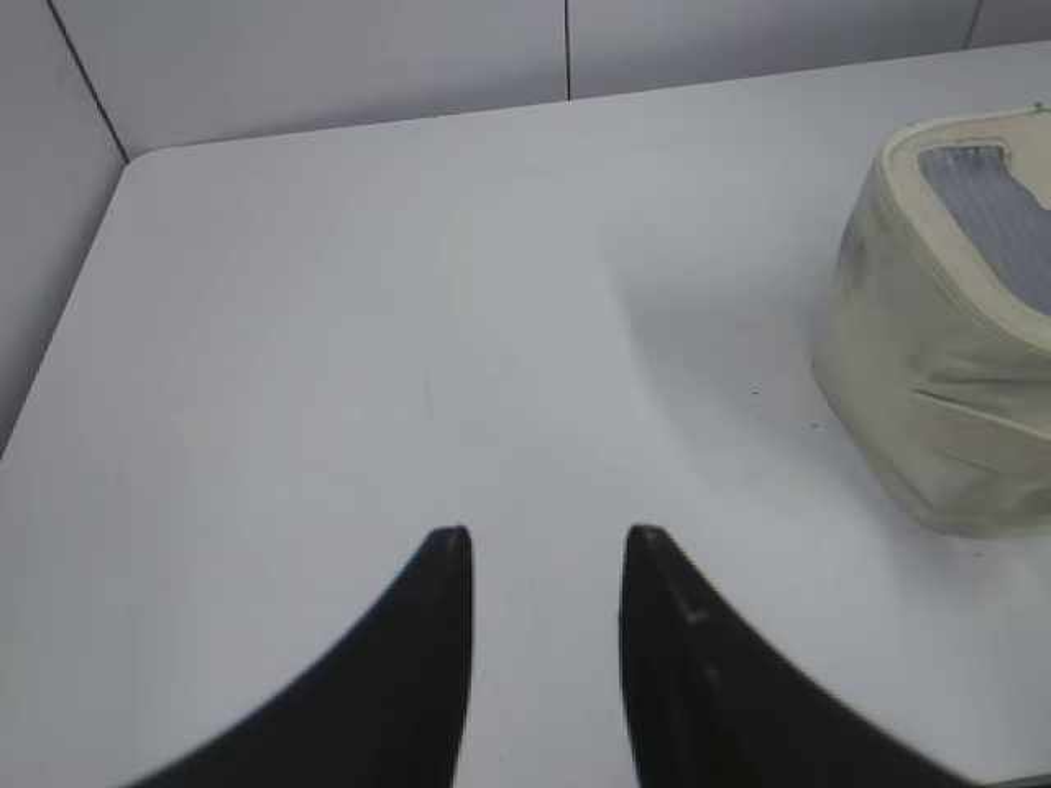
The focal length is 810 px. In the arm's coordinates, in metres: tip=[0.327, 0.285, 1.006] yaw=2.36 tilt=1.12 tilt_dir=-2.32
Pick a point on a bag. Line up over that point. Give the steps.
Bag: pixel (945, 329)
Spot straight below the gripper: below the picture
Gap right in the picture ≈ 0.156 m
Gap up in the picture ≈ 0.179 m
Picture right, in the arm's axes = (cos(yaw), sin(yaw)) = (cos(2.36), sin(2.36)) = (-0.710, 0.704)
Picture up, in the arm's axes = (-sin(yaw), cos(yaw)) = (-0.704, -0.710)
Move = gap right × picture right + gap up × picture up = 0.156 × (-0.710, 0.704) + 0.179 × (-0.704, -0.710) = (-0.237, -0.017) m
New position = tip + move = (0.327, 0.285) + (-0.237, -0.017) = (0.090, 0.268) m
Distance to move = √((-0.237)² + (-0.017)²) = 0.238 m
Already lined up (within 0.02 m)? 0.238 ≥ 0.02, so no
